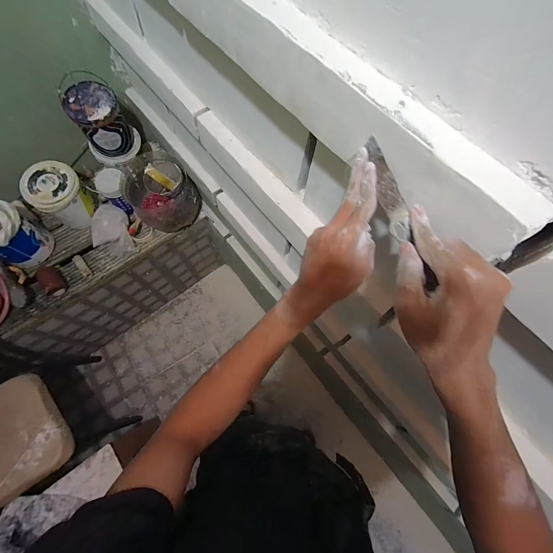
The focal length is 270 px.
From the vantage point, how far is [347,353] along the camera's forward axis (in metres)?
0.74

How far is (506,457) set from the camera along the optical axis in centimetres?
24.6

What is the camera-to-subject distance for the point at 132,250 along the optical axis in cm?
101.7

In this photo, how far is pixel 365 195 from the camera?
0.952 ft

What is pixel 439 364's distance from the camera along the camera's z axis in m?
0.23

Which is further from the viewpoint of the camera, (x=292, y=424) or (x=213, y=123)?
(x=292, y=424)

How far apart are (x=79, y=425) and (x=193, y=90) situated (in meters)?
1.38

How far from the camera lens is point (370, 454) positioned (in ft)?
4.28

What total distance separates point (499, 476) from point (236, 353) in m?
0.29

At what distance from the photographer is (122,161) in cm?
94.4

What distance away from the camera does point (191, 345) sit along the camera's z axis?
1419mm

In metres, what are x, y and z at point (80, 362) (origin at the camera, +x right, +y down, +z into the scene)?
(-0.925, 0.406, 1.258)

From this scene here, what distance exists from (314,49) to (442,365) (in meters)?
0.33

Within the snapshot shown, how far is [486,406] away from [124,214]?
3.796 ft

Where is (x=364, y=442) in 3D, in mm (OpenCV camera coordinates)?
(436, 825, 1319)

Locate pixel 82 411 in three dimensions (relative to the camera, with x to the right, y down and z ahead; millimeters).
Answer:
(-871, 603, 1193)

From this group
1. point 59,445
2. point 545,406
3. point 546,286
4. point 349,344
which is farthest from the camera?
point 59,445

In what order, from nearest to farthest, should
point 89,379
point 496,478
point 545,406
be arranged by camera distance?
point 496,478
point 545,406
point 89,379

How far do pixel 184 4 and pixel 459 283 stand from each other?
1.708 feet

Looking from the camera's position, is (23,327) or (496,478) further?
(23,327)

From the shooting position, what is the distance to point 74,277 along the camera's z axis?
0.96 meters

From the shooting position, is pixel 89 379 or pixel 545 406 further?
pixel 89 379

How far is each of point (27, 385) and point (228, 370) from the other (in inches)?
38.04
